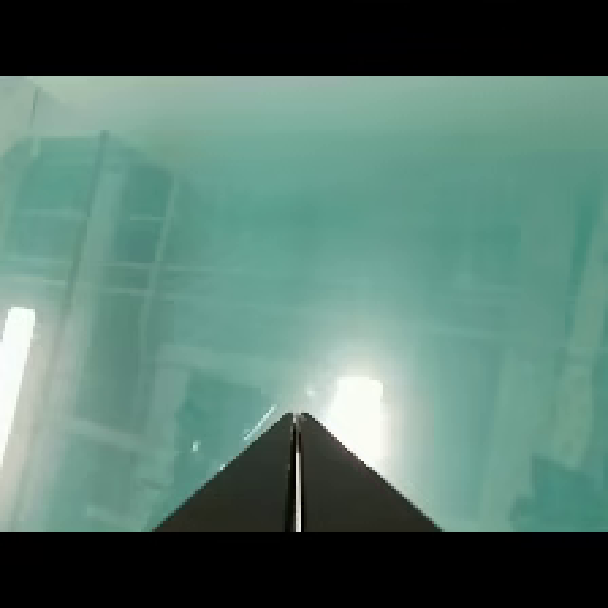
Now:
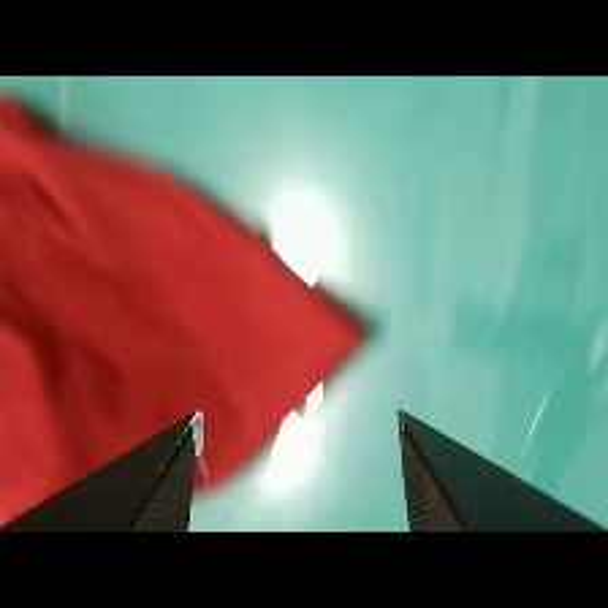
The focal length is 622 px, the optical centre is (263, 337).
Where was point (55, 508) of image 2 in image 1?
on the gripper
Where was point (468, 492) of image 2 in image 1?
on the gripper
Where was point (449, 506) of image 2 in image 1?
on the gripper
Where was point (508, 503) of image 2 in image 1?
on the gripper
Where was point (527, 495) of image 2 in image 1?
on the gripper
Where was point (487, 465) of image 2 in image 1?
on the gripper
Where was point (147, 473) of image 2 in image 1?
on the gripper
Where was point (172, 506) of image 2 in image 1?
on the gripper
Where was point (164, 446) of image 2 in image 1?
on the gripper
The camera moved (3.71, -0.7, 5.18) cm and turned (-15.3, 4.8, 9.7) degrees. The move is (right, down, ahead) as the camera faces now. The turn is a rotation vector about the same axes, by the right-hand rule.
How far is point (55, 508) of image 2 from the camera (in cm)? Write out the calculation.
Match in image 1: it moves with the camera, so can't triangulate
Estimated depth ~ 10.8 cm
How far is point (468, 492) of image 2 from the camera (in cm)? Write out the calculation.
Match in image 1: it moves with the camera, so can't triangulate
Estimated depth ~ 12.7 cm
